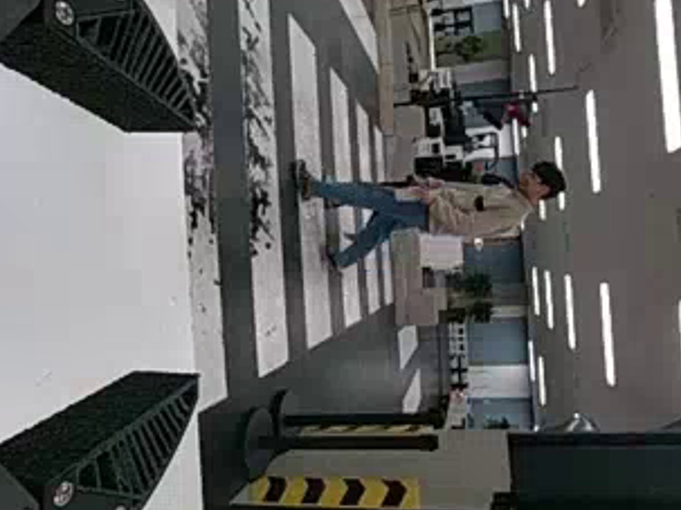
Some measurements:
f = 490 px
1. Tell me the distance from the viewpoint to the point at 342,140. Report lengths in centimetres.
The point at 342,140 sits about 441.7 cm away.
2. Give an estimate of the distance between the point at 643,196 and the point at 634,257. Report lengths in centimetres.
Approximately 70.9 cm.
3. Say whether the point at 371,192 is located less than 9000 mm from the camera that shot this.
Yes
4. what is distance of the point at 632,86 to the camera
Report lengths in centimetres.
Close to 452.5 cm.
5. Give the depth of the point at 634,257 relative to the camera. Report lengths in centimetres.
That's 474.8 cm.
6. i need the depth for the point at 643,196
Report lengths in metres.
It's roughly 4.356 m from the lens.
